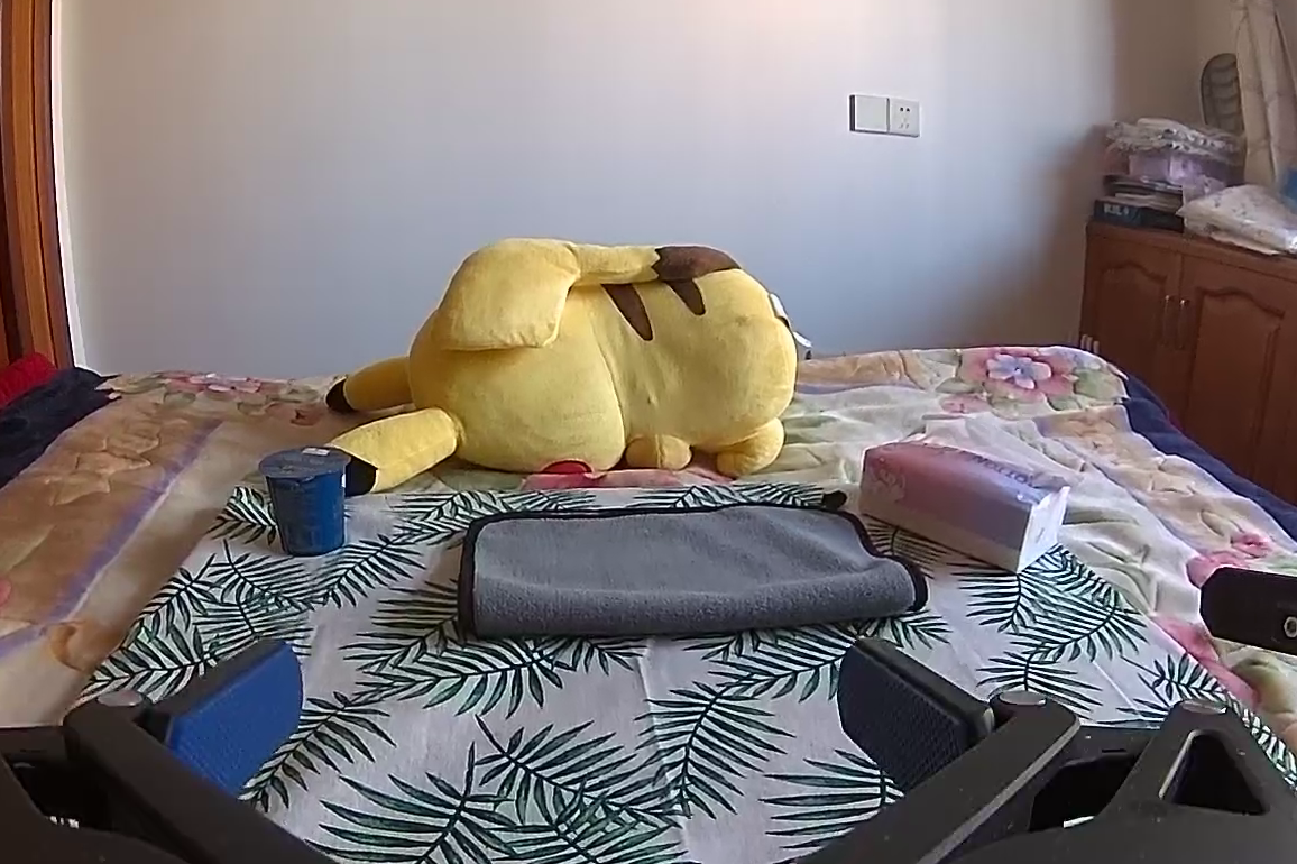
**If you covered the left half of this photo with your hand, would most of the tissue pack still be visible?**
Yes

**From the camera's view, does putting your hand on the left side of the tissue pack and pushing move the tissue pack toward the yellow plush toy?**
No

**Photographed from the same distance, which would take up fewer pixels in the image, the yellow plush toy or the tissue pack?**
The tissue pack

